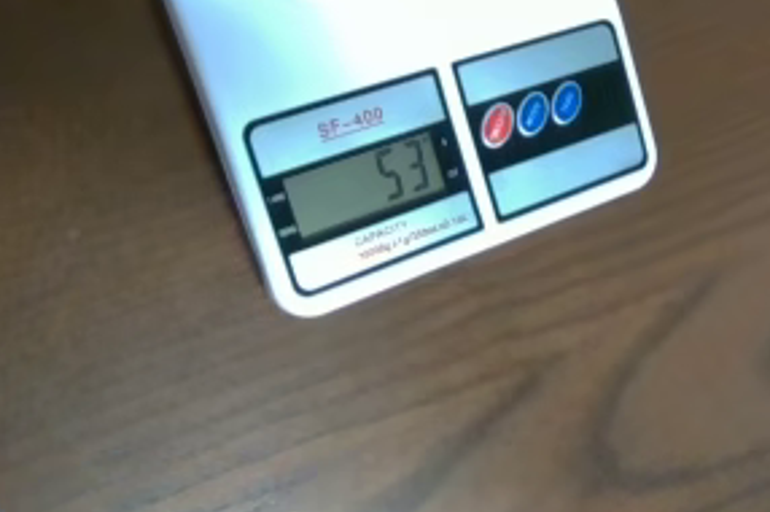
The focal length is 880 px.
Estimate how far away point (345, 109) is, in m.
0.273
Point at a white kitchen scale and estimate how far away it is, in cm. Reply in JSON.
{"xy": [410, 60], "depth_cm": 28.2}
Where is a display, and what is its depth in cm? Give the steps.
Position in the image: (386, 176)
Edge pixels: (293, 209), (436, 161)
Apparent span = √((436 − 293)² + (209 − 161)²) = 151 px
Physical span ≈ 5.0 cm
Depth = focal length × physical span ÷ apparent span = 880 × 5.0 ÷ 151 = 29.1 cm
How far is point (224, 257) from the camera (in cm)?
27.5
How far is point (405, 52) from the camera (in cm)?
28.1
